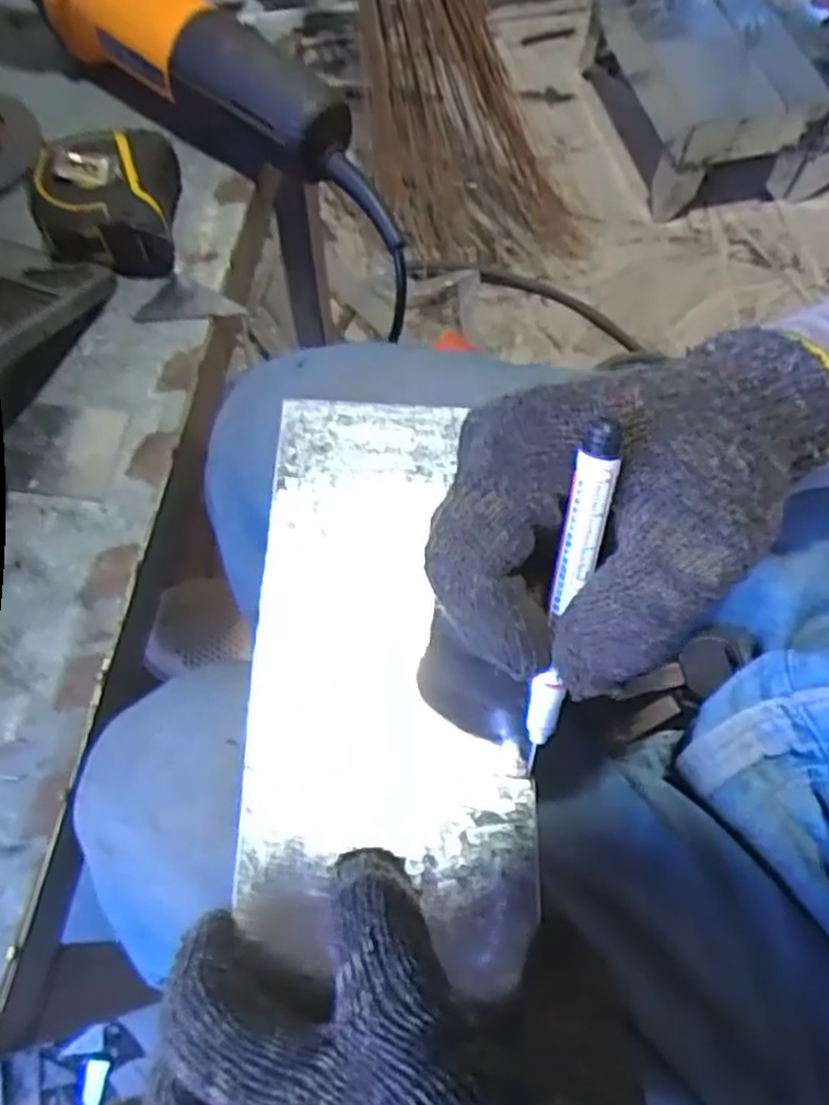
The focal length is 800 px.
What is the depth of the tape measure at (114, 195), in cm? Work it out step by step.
Endpoints: (28, 196), (180, 196)
Actual size ≈ 8.5 cm
Apparent size = 180 - 28 = 152 px
Depth = focal length · actual size / apparent size = 800 · 8.5 / 152 = 44.7 cm
